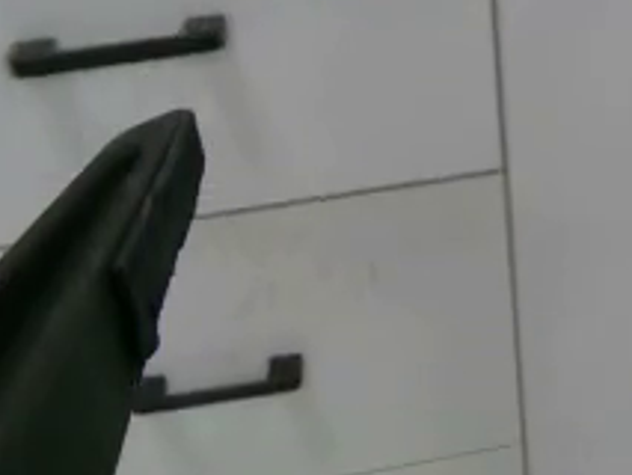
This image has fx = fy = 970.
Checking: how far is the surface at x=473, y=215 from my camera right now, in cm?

roughly 57.1 cm

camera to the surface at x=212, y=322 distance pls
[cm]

roughly 60.2 cm

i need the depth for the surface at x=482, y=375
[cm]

roughly 63.3 cm

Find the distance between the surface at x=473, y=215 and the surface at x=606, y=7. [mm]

roughly 145 mm

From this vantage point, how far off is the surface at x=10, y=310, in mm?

roughly 102 mm

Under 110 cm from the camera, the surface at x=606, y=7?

yes

